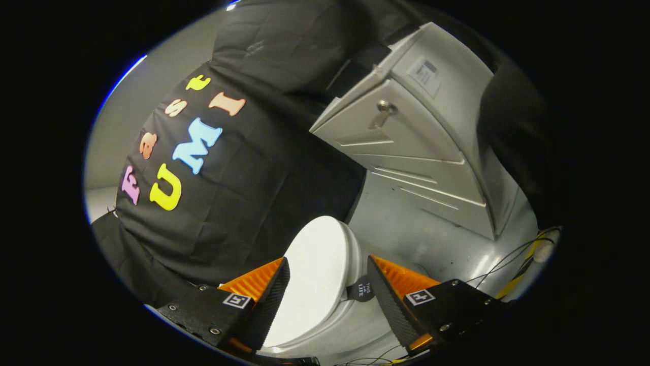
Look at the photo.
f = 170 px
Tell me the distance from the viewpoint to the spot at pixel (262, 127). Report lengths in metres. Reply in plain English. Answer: The distance from the camera to the spot at pixel (262, 127) is 0.992 metres.
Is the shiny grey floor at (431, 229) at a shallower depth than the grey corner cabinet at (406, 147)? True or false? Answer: False.
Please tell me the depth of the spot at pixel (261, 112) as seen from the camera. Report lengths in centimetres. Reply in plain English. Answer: The spot at pixel (261, 112) is at a depth of 99.3 centimetres.
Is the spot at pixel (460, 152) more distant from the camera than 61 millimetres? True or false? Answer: True.
